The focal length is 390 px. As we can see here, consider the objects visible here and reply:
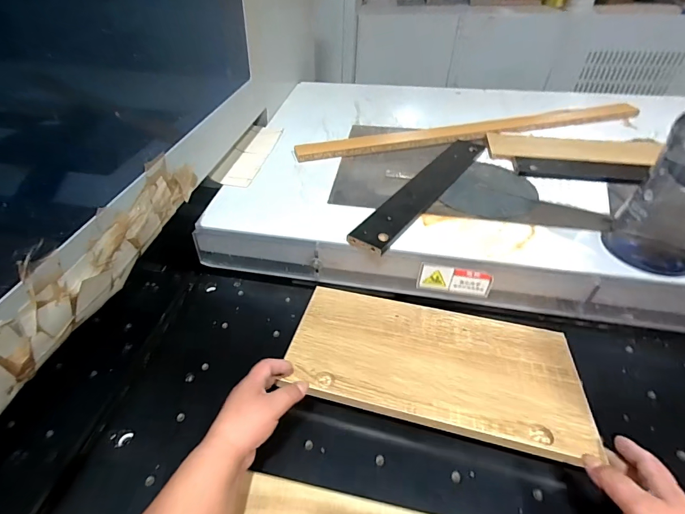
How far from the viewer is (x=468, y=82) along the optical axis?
82.96 inches

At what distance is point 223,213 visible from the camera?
63.3 centimetres

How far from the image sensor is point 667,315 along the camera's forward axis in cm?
56.8

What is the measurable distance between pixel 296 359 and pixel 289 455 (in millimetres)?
113

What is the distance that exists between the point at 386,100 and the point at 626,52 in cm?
164.6

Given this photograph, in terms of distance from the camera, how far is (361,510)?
399 millimetres

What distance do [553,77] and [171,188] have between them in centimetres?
219.1

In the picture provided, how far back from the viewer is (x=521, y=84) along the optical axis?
2111mm

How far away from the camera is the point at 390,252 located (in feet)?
1.855

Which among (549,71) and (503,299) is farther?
(549,71)

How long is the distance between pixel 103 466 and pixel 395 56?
211.3 cm

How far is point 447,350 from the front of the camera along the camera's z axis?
542 millimetres

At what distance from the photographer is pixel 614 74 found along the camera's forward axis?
2.030 metres

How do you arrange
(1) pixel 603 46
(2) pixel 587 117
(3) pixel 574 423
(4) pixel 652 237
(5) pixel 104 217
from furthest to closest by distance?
(1) pixel 603 46 → (2) pixel 587 117 → (4) pixel 652 237 → (3) pixel 574 423 → (5) pixel 104 217

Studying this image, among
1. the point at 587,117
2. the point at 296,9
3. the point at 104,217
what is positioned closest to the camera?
the point at 104,217

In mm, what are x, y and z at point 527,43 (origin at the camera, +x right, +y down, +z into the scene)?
(899, -1054, 2020)

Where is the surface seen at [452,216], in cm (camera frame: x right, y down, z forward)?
(17.1, -6.4, 63.7)

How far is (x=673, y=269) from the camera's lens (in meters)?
0.546

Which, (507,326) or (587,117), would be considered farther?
(587,117)

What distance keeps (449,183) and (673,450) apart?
1.478ft

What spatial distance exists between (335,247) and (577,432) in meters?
0.362

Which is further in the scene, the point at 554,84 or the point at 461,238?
the point at 554,84

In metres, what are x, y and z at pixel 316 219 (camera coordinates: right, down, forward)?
(-0.045, -0.060, 0.629)
